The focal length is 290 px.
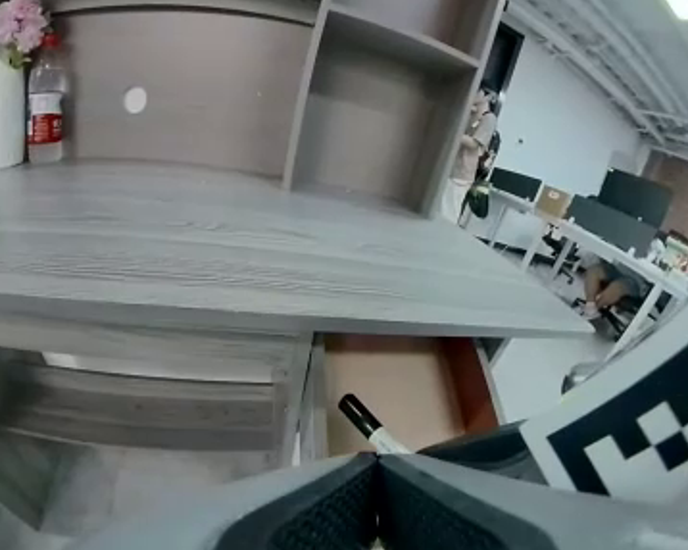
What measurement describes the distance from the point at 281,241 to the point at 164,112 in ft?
1.416

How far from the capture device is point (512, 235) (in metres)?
3.462

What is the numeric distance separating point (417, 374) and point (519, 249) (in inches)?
157.59

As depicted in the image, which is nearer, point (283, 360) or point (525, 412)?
point (283, 360)

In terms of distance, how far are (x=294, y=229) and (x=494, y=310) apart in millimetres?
204

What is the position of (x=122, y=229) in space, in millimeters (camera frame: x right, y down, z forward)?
(-184, -42, 216)

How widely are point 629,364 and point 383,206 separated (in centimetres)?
47.2

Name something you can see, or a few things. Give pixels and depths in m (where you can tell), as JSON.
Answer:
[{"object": "bottle", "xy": [47, 116]}, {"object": "drawer", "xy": [406, 383], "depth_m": 0.304}]

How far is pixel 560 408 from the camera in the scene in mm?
67

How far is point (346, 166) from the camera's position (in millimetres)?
564

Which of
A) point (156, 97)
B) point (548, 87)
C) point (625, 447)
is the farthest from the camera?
point (548, 87)

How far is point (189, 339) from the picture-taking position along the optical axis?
0.679ft

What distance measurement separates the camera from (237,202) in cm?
33.7

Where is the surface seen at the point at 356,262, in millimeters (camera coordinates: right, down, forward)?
(11, -11, 251)

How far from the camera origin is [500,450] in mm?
140

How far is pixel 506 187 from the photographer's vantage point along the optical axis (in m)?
2.845

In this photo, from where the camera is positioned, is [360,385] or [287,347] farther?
[360,385]

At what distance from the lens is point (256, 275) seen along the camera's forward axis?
0.638 feet
